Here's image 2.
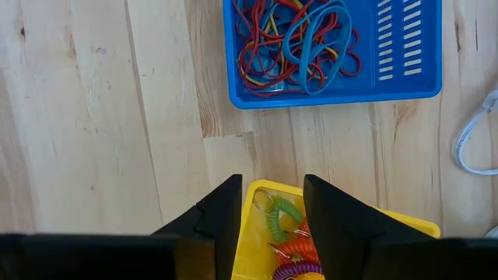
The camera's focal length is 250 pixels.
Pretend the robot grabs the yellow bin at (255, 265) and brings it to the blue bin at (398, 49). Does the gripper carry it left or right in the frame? Right
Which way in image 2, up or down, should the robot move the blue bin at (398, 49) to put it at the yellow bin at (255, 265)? Down
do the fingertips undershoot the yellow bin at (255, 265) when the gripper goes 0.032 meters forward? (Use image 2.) Yes
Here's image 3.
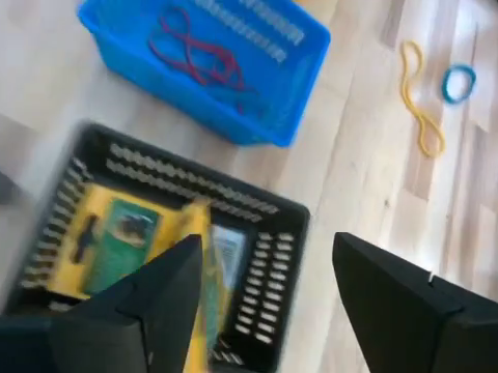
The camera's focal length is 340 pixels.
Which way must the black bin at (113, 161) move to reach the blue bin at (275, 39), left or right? Right
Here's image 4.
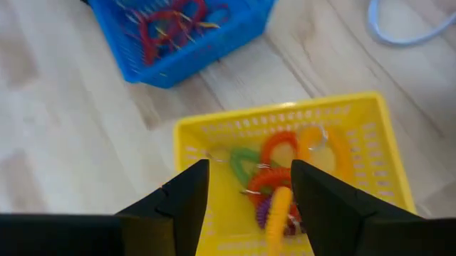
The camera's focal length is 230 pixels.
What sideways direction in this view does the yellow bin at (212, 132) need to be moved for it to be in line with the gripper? Right
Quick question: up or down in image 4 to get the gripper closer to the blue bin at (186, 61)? Up
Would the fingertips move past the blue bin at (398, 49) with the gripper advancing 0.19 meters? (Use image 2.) Yes
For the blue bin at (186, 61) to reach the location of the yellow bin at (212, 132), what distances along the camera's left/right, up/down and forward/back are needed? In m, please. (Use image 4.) 0.03 meters right, 0.06 meters down and 0.02 meters back
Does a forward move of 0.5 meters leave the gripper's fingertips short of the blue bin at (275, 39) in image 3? No
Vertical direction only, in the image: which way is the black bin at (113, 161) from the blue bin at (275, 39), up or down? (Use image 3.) Down
